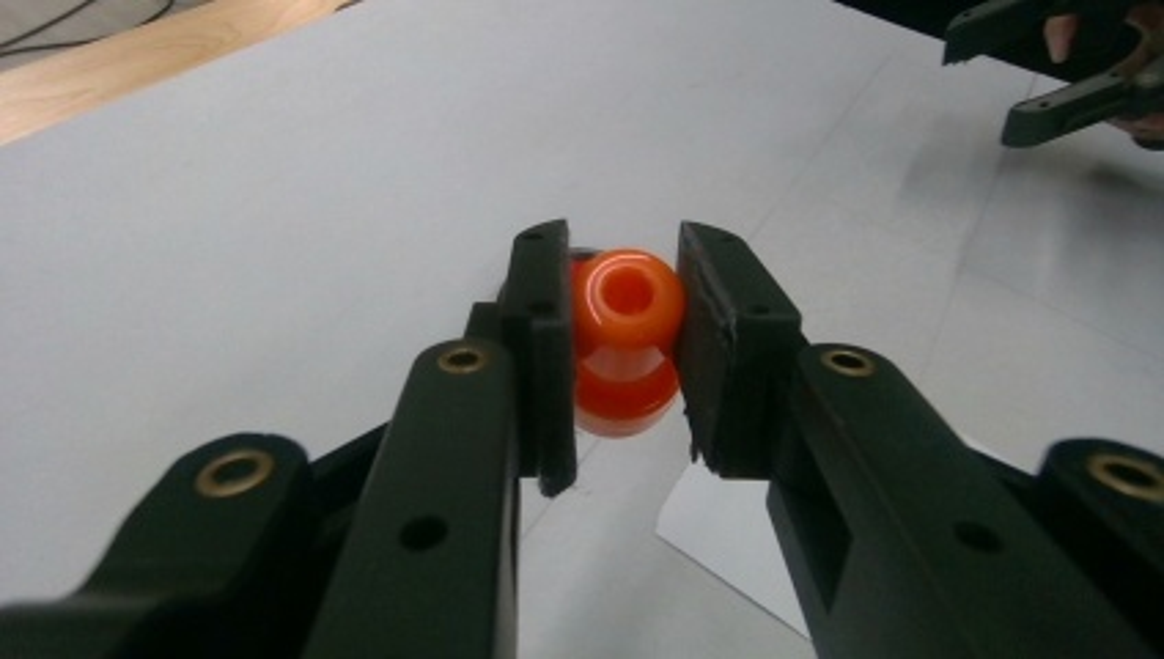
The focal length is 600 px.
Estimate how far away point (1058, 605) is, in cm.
4.6
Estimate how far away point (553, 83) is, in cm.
34.9
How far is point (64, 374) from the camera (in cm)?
20.2
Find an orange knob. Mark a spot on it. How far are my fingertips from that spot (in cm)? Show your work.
Where the fingertips would meet: pixel (608, 303), depth ≈ 10.8 cm
Orange knob: pixel (627, 289), depth ≈ 10.6 cm
Ahead = object depth − fingertip depth = 10.6 − 10.8 = -0.2 cm
Right of the fingertips ≈ 0.3 cm
Down from the fingertips ≈ -0.2 cm
Total distance = √(ahead² + right² + down²) = √((-0.2)² + 0.3² + (-0.2)²) = 0.4 cm
